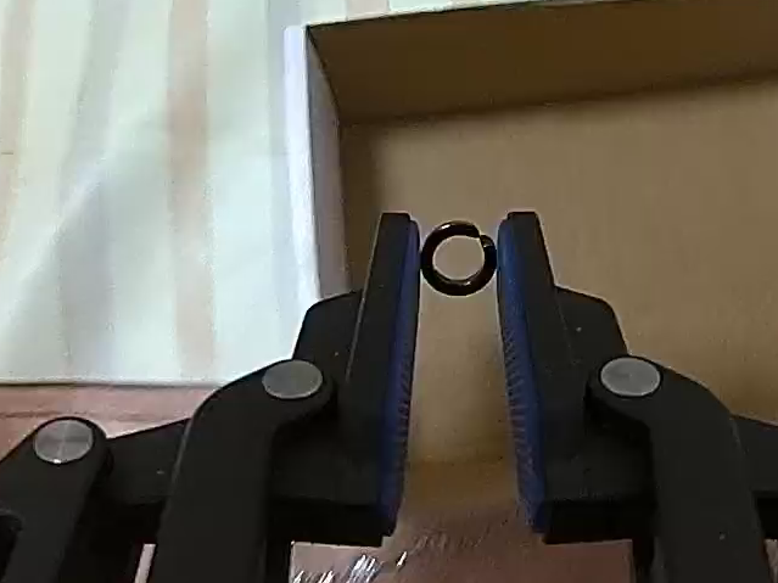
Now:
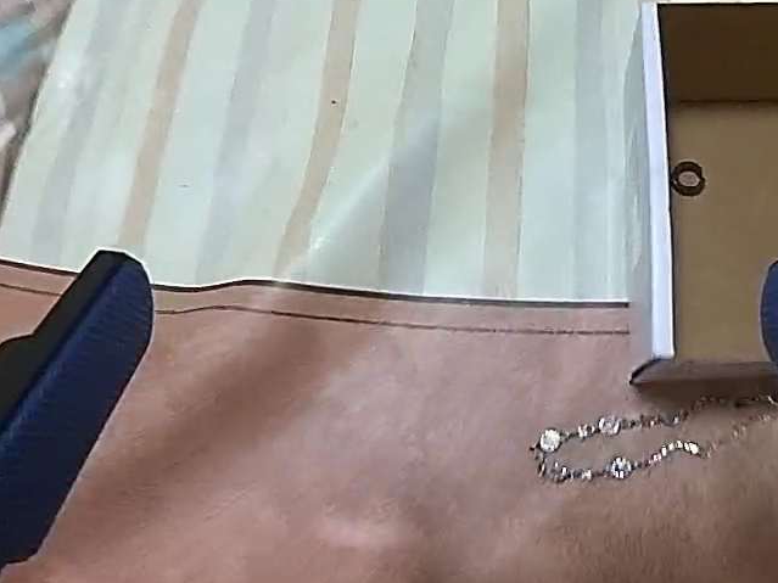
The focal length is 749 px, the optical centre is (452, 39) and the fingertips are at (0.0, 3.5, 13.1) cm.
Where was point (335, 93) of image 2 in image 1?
[8, 141]
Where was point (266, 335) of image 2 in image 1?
out of view
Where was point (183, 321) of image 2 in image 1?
out of view
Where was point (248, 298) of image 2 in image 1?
out of view
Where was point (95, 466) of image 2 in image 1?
out of view
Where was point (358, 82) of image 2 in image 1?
[31, 125]
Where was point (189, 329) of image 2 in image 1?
out of view
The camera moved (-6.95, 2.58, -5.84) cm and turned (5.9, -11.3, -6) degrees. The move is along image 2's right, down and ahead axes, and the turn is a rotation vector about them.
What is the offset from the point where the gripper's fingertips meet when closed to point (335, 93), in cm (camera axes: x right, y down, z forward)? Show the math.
Match in image 1: (8, 141)
Lens distortion: too large to triangulate
Depth by eye ~ 32.7 cm
Right of the camera = (x - centre x) * depth / focal length = (335 - 452) * 32.7 / 749 = -5.1 cm
Down from the camera = (y - centre y) * depth / focal length = (93 - 39) * 32.7 / 749 = 2.4 cm
From the fingertips = (right, down, depth) - fingertips = (-5.1, 2.4, 32.7) - (0.0, 3.5, 13.1) = (-5.1, -1.1, 19.6) cm
Between the fingers? no
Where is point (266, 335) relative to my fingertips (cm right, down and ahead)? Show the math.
Match in image 1: out of view, so can't triangulate
Depth by eye ~ 26.1 cm
Right of the camera ~ -7.1 cm
Down from the camera ~ 11.2 cm
From the fingertips = (right, down, depth) - fingertips = (-7.1, 11.2, 26.1) - (0.0, 3.5, 13.1) = (-7.1, 7.7, 13.0) cm
Between the fingers? no
